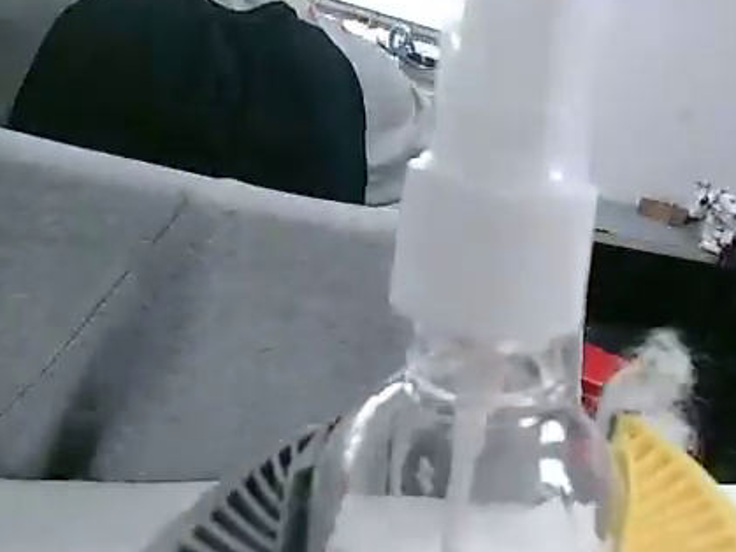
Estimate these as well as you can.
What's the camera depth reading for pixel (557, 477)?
roughly 9.5 centimeters
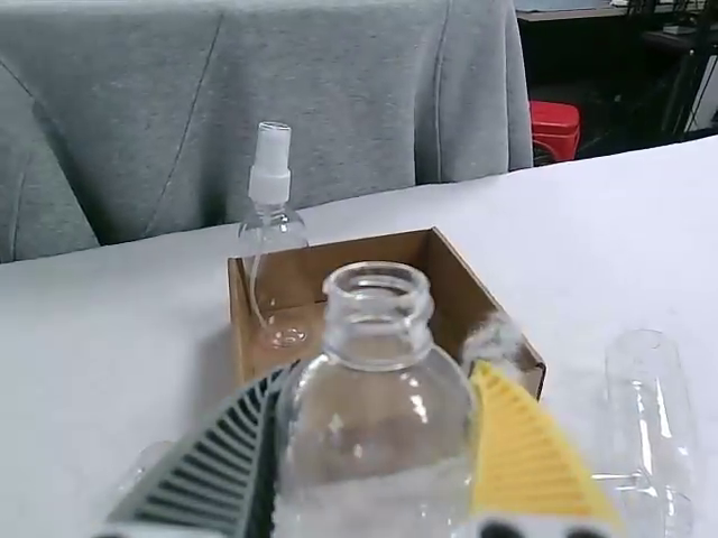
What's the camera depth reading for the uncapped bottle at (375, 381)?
roughly 9.7 centimeters
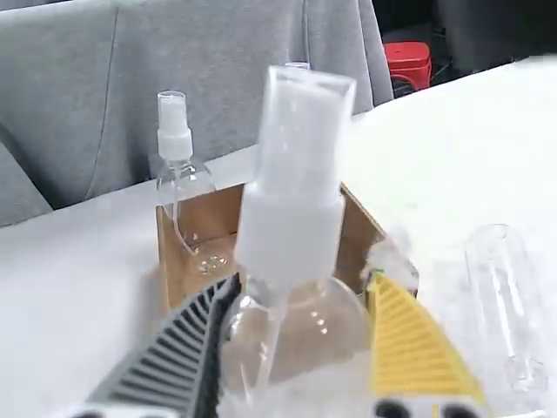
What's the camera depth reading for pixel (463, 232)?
roughly 32.1 centimeters
